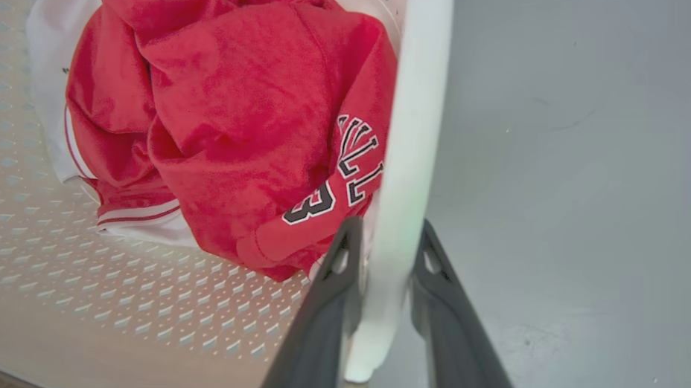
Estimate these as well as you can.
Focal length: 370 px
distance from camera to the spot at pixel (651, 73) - 21.2 cm
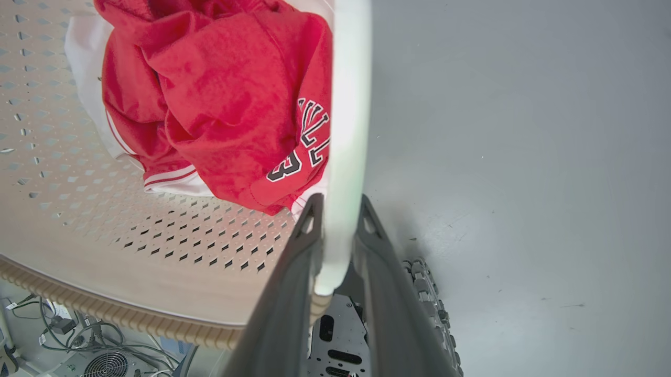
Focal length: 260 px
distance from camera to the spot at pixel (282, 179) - 18.3 cm
